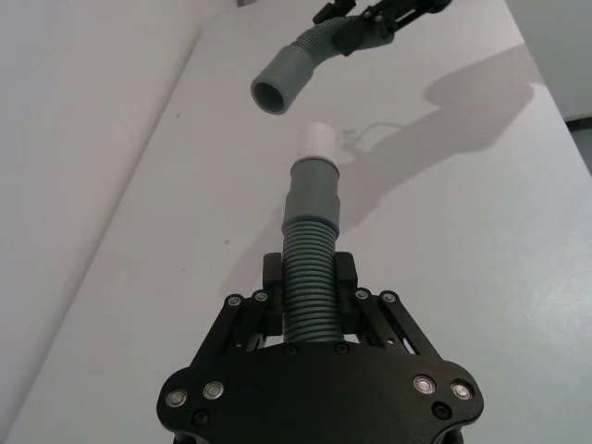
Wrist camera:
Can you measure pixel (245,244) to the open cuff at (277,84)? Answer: ~15.3 cm
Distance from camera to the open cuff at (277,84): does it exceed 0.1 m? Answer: yep
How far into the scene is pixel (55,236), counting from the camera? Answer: Depth: 31.6 cm.
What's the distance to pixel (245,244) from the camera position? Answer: About 31.5 cm.
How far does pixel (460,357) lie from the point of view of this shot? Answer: Roughly 22.5 cm from the viewpoint.
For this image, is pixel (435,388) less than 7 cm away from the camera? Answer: nope
